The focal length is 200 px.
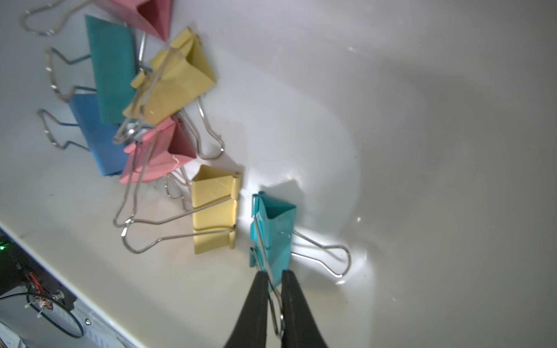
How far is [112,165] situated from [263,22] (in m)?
0.128

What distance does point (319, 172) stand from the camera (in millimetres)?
107

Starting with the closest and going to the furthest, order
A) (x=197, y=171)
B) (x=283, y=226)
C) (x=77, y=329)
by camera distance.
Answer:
1. (x=283, y=226)
2. (x=197, y=171)
3. (x=77, y=329)

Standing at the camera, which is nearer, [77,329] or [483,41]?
[483,41]

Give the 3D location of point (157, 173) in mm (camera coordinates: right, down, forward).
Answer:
(-77, 1, 128)

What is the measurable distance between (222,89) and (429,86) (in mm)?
98

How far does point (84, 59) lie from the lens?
0.133 m

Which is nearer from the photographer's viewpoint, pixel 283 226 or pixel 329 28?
pixel 329 28

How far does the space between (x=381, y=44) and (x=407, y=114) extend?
0.097 ft

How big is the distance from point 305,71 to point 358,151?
0.146ft

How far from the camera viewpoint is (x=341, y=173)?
10.4 cm

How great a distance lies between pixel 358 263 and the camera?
116 millimetres

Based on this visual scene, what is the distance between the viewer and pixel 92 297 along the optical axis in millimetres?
96

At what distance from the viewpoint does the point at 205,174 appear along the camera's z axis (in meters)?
0.117

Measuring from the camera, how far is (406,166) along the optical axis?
0.301 feet

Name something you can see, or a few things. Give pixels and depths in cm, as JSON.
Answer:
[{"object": "teal binder clip", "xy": [273, 228], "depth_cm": 10.8}]

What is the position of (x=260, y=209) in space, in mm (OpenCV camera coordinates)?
(-8, 21, 116)

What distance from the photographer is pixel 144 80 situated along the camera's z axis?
0.365 ft
